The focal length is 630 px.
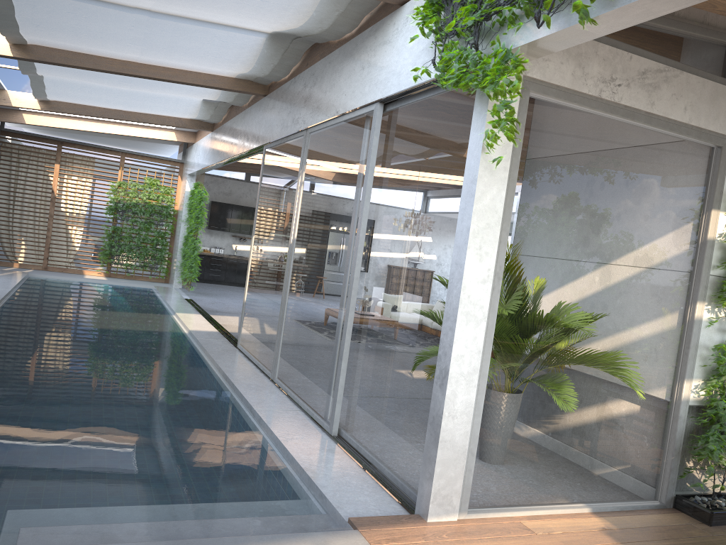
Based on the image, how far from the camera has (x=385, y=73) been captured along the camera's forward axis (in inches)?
195

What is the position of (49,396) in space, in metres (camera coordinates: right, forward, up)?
(-2.66, 5.35, -1.05)

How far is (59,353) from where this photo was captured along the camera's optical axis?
6952 millimetres

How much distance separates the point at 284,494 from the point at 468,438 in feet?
4.05

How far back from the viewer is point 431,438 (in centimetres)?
372

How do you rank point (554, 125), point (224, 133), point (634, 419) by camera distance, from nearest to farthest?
point (554, 125)
point (634, 419)
point (224, 133)

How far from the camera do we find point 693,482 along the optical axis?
4.69m

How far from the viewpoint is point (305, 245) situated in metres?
6.32

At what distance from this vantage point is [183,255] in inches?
582

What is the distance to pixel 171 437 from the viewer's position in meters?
4.75

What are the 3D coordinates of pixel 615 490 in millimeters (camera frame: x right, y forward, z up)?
(1734, 4313, -1495)

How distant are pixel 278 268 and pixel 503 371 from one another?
380 cm

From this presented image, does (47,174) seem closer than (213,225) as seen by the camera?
Yes

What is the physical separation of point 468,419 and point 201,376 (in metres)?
3.93

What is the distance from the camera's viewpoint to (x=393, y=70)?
15.8 ft

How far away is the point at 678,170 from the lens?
428cm

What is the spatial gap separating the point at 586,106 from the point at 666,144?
0.76 meters

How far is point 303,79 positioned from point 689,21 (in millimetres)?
4057

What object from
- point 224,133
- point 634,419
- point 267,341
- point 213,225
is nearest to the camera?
point 634,419

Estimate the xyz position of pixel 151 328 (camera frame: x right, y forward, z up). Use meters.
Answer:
(-3.17, 9.41, -0.83)

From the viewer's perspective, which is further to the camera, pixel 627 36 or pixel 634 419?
pixel 634 419

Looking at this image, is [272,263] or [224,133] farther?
[224,133]

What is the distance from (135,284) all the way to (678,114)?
1305 centimetres
